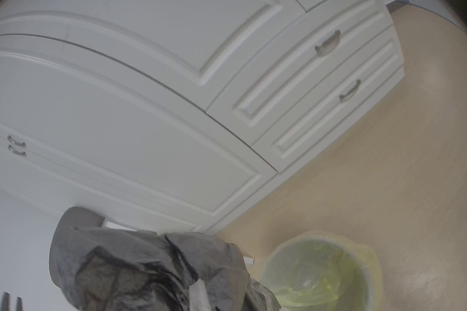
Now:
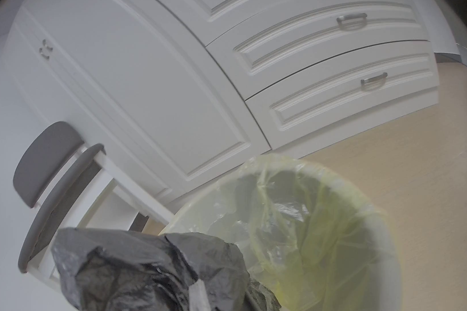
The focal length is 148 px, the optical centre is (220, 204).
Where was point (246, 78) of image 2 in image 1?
[248, 129]
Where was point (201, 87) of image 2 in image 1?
[211, 147]
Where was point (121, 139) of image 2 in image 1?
[143, 204]
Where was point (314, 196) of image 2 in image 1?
[337, 254]
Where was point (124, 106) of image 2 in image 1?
[138, 179]
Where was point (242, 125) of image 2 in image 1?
[252, 164]
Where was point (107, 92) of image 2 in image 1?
[115, 171]
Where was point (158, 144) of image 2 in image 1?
[181, 198]
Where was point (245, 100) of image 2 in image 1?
[250, 146]
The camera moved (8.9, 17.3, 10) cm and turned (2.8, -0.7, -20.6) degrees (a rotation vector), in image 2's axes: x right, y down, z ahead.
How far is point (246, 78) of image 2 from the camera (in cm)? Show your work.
Match in image 1: (248, 129)
Lens distortion: too large to triangulate
Depth: about 31.8 cm
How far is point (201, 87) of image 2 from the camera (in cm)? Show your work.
Match in image 1: (211, 147)
Lens distortion: too large to triangulate
Depth: about 34.9 cm
